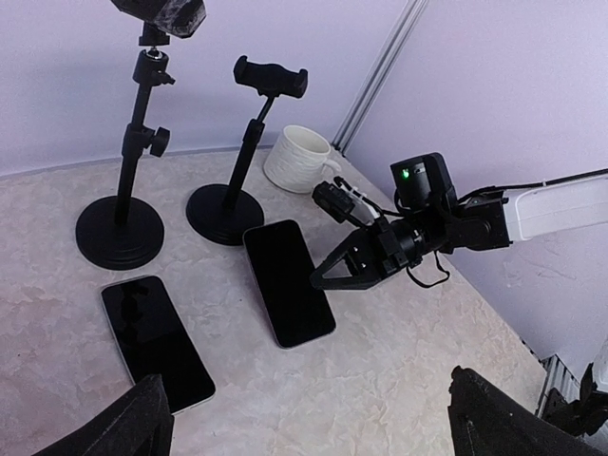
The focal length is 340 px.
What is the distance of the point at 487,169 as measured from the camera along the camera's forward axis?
61.4 cm

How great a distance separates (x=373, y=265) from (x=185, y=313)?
213 mm

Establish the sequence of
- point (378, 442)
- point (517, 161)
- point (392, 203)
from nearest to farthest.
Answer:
point (378, 442) → point (517, 161) → point (392, 203)

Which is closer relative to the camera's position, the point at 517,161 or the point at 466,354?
the point at 466,354

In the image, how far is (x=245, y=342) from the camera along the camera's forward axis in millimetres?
341

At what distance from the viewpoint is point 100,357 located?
257mm

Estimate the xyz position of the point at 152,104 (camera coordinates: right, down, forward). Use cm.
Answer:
(-23.7, -19.3, 46.1)

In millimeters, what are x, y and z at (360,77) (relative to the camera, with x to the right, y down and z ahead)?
(130, -353, 725)

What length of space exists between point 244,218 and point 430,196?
250mm

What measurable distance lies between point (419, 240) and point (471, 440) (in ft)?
1.117

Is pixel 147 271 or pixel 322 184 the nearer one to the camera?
pixel 147 271

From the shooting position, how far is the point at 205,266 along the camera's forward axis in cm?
39.2

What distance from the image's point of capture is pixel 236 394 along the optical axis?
0.293 meters

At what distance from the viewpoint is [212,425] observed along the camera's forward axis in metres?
0.260

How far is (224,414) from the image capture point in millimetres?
273

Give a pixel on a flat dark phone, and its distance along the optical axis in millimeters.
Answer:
(157, 342), 289 millimeters

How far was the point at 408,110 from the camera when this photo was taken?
0.718 metres

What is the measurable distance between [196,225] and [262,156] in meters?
0.254
